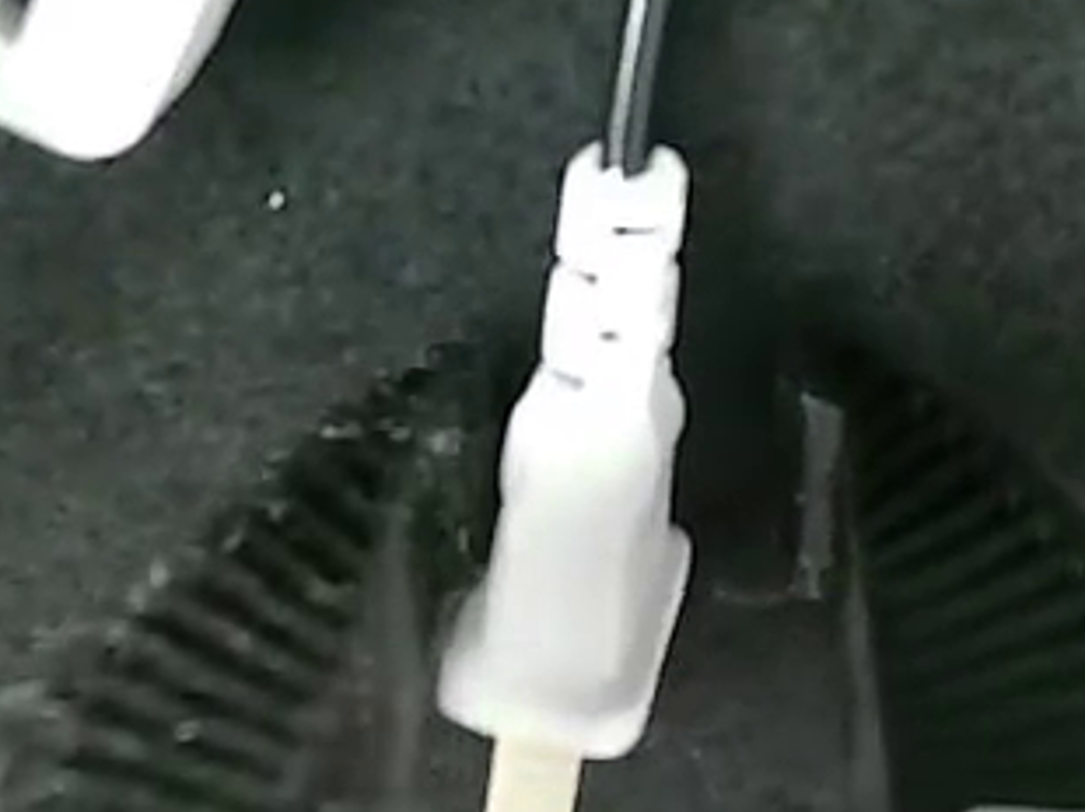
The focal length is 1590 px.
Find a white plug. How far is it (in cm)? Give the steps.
Pixel: (558, 652)
Endpoints: (503, 483), (673, 526)
Apparent size = √((673 - 503)² + (526 - 483)²) = 175 px
Actual size ≈ 1.2 cm
Distance from the camera = focal length × actual size / apparent size = 1590 × 1.2 / 175 = 10.9 cm
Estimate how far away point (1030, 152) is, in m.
0.11
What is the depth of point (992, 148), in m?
0.11
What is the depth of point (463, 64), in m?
0.11
